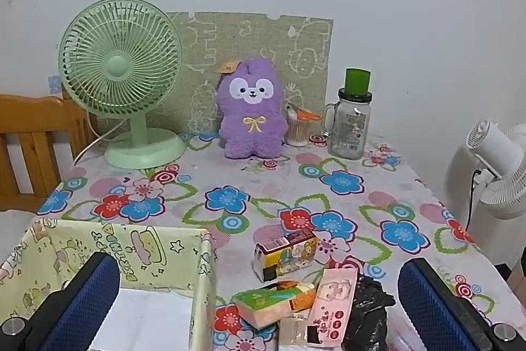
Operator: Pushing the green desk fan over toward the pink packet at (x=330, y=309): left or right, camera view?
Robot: Right.
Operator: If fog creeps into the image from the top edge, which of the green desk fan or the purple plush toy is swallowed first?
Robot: The green desk fan.
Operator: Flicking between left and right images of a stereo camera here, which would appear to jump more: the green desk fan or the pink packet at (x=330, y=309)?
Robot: The pink packet.
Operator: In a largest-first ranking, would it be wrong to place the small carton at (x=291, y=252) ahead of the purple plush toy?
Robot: Yes.
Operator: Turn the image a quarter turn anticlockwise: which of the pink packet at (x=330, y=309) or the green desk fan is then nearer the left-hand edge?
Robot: The green desk fan.
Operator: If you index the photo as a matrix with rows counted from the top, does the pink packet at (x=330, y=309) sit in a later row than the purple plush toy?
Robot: Yes.
